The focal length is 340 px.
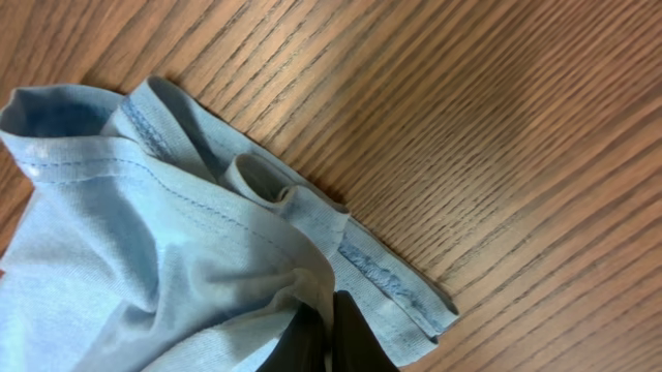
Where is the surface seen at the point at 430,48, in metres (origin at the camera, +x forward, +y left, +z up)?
(0.121, -0.037, 0.050)

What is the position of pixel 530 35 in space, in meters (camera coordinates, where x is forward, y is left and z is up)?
(0.118, -0.072, 0.053)

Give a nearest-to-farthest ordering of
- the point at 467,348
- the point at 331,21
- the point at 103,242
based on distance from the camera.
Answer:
1. the point at 331,21
2. the point at 103,242
3. the point at 467,348

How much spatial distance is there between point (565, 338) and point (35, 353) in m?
0.27

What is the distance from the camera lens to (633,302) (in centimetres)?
15.1

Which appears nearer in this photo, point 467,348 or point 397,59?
point 397,59

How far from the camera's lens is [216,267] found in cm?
14.3

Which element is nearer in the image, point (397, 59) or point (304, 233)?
point (397, 59)

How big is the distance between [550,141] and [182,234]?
154mm

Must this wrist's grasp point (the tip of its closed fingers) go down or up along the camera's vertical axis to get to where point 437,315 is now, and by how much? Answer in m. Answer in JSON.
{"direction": "down", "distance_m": 0.027}

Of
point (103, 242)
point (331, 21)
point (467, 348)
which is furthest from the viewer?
point (467, 348)

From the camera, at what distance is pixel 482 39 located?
0.12m

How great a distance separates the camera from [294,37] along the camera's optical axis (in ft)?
0.41

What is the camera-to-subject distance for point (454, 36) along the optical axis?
119 mm

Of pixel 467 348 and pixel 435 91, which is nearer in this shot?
pixel 435 91

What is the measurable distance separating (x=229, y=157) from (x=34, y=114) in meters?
0.07

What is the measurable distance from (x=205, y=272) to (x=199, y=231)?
0.061ft

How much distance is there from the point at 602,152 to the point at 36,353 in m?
0.28

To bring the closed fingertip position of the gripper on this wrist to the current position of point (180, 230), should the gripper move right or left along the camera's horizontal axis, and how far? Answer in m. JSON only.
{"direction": "left", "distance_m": 0.063}

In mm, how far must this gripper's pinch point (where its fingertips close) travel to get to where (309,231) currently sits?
52

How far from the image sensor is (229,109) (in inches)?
5.26

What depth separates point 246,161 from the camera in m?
0.14

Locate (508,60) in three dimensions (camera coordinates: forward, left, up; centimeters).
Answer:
(12.1, -6.5, 4.5)

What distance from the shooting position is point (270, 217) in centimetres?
13.3

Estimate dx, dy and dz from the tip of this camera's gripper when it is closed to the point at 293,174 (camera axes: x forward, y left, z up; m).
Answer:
(0.045, 0.014, 0.039)

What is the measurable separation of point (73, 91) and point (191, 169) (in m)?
0.05

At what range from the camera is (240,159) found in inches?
5.33
